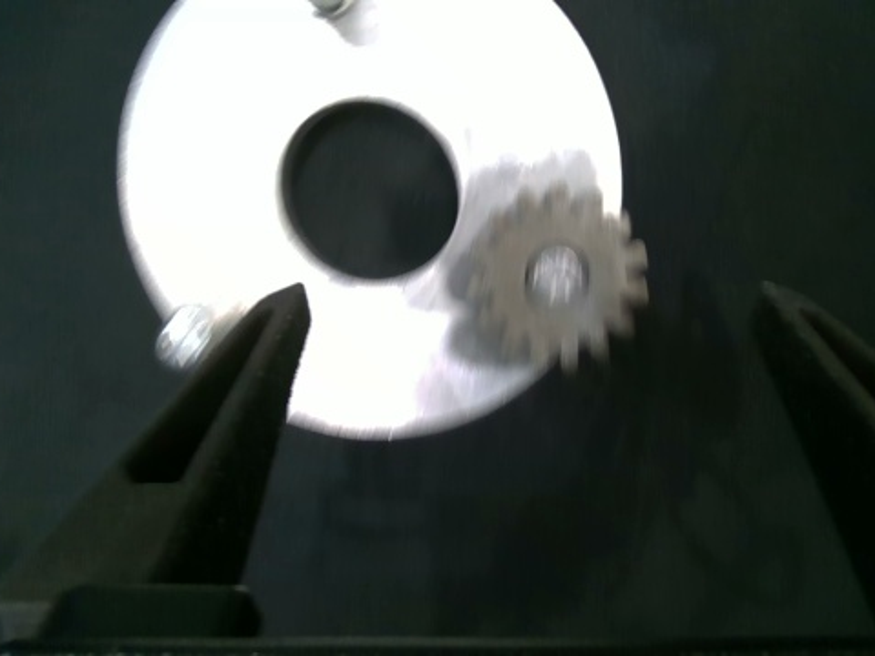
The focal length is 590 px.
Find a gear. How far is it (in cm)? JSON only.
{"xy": [555, 283], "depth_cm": 14.9}
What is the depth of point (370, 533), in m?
0.194
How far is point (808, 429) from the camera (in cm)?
10.4
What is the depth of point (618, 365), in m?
0.177
